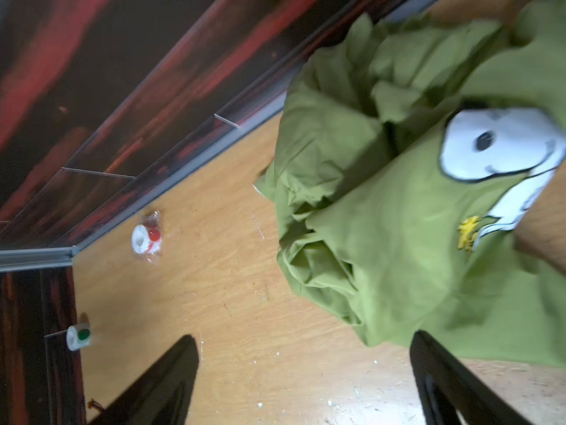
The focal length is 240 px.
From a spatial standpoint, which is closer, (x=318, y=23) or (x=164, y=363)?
(x=164, y=363)

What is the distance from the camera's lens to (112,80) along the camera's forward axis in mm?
298

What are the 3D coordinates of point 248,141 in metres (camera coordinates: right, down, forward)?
(-0.057, -0.114, 0.414)

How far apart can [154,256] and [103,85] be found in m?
0.326

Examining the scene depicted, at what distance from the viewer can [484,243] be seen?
21.5 centimetres

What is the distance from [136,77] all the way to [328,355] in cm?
41.2

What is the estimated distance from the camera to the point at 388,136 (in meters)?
0.198

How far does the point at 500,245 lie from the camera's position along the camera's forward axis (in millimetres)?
205

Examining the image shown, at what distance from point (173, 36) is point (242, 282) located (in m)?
0.322

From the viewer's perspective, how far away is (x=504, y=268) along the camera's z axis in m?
0.194

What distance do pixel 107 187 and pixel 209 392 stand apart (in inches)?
16.16

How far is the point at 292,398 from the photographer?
13.54 inches

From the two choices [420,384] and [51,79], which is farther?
[51,79]

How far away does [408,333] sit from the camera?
0.767 feet

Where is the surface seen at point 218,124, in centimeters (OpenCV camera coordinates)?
(-10.9, -14.4, 42.3)

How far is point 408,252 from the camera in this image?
0.588 feet

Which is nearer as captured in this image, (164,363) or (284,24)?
(164,363)

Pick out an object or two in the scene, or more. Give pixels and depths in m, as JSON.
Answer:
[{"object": "green-marked roll", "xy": [78, 336], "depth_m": 0.626}]
